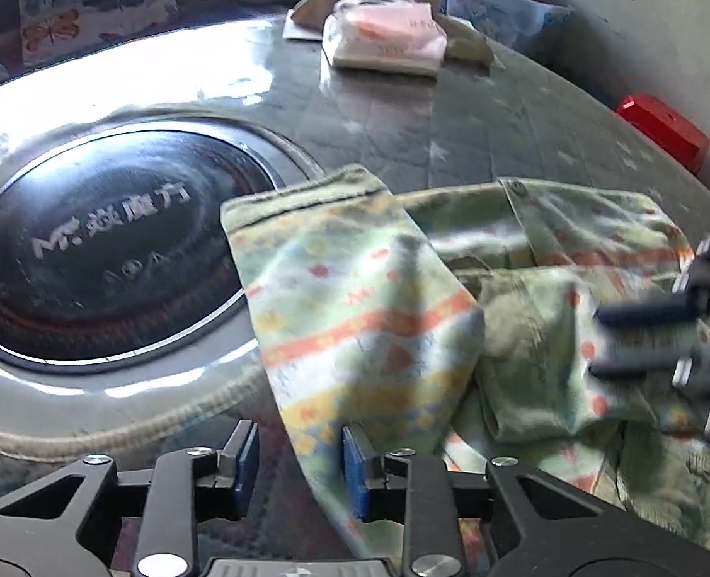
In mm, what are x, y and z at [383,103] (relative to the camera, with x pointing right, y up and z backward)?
(30, 175, -418)

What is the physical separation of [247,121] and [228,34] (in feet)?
0.81

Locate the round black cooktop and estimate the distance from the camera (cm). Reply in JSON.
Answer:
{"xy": [96, 261], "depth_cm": 24.9}

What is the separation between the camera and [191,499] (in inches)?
2.95

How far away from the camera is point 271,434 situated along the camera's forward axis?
196 millimetres

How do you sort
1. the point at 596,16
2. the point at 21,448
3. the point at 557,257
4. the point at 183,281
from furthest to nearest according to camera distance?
the point at 596,16 → the point at 557,257 → the point at 183,281 → the point at 21,448

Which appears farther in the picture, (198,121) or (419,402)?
(198,121)

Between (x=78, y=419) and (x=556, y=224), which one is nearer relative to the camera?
(x=78, y=419)

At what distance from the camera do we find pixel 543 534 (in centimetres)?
6.5

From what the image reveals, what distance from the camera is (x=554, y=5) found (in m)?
1.29

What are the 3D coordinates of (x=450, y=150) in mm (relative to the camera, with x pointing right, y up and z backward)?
(81, 115, -376)

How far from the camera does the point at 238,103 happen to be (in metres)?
0.39

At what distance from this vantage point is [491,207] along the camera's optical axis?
0.974 ft

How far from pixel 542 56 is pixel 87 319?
175.6 centimetres

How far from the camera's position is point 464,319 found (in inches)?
8.11

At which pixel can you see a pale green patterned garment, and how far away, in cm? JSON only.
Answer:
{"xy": [474, 317], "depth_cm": 20.7}

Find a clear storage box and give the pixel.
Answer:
[506,9]

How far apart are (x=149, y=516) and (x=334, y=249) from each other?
18.6 centimetres

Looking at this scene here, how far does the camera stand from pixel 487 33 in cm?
148.8

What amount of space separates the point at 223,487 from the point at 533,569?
64mm
